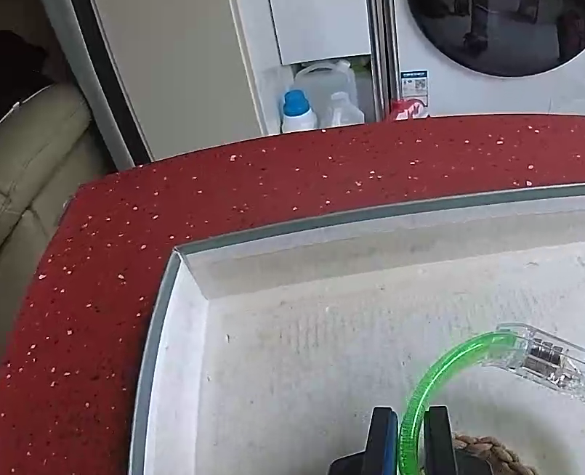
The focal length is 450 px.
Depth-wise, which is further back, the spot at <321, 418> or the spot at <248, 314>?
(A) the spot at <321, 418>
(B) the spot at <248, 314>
B
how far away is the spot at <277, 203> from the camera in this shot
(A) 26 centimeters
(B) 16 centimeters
A
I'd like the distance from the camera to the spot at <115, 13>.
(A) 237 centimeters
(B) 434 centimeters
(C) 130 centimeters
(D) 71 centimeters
D
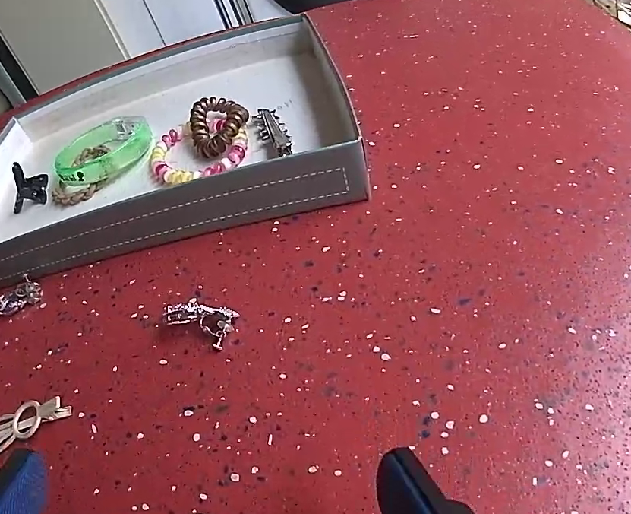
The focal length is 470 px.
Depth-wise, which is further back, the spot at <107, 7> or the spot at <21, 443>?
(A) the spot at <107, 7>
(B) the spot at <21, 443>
A
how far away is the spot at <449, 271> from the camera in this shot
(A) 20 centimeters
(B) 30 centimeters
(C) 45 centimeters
A
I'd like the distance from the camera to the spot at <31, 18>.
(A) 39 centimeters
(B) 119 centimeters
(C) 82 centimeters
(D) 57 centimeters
C
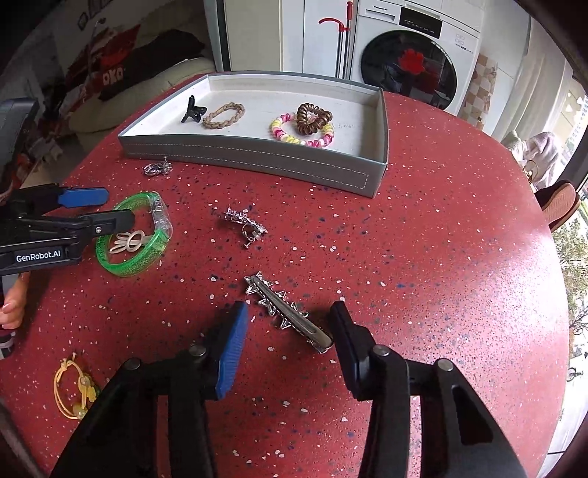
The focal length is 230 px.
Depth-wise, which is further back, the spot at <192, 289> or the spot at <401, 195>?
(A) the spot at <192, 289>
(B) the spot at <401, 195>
B
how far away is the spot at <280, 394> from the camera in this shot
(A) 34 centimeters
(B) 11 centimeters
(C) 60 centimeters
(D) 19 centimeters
B
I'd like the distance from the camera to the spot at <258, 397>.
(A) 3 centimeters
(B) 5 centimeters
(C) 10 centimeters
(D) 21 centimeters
C
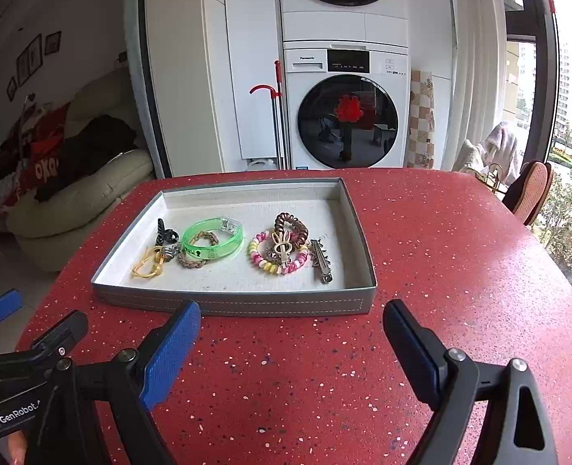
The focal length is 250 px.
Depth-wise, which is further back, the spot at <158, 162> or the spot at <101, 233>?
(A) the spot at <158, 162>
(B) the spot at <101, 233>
A
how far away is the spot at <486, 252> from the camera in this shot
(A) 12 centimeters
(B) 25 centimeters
B
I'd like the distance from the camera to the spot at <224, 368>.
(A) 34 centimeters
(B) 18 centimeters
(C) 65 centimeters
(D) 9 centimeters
B
